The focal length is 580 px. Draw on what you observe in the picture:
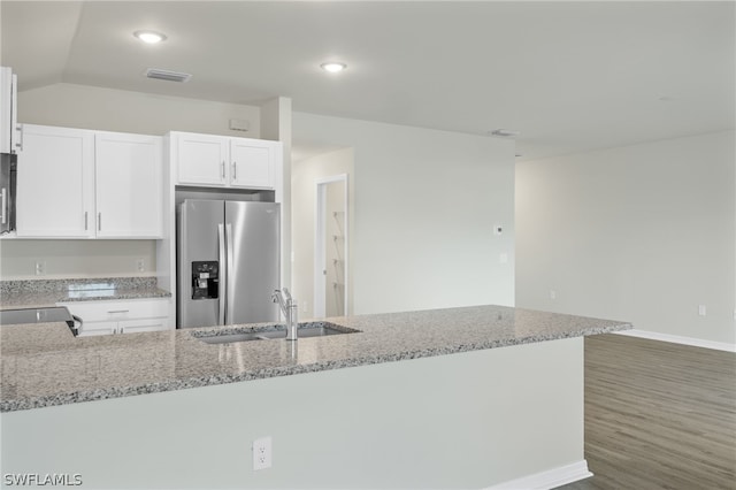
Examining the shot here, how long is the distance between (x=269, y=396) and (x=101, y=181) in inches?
114

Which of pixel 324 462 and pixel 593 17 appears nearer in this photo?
pixel 324 462

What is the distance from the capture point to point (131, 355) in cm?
209

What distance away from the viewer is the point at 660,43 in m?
3.71

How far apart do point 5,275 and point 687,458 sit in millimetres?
4792

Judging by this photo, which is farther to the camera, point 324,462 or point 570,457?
point 570,457

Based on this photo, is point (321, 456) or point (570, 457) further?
point (570, 457)

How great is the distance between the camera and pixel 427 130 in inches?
265

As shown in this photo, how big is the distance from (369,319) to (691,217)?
18.8ft

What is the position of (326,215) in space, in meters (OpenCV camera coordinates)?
(-0.55, -0.39, 7.63)

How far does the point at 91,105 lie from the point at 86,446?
3604 mm

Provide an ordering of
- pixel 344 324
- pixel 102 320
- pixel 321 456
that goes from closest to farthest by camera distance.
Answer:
1. pixel 321 456
2. pixel 344 324
3. pixel 102 320

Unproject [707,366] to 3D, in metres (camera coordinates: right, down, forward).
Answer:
(3.46, 1.23, 5.90)

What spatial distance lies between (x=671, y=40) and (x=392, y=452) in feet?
10.1

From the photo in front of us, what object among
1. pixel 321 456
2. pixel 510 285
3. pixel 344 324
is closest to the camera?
pixel 321 456

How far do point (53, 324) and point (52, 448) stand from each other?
1150 millimetres

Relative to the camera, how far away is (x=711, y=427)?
3.97m

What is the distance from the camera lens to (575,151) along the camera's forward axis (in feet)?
27.2

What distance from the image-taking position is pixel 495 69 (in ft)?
14.0

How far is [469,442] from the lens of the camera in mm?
2762

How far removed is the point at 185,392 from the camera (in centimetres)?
202

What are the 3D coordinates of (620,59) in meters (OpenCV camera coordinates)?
(1.76, -1.29, 4.03)

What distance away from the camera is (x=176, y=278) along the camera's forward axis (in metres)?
4.46
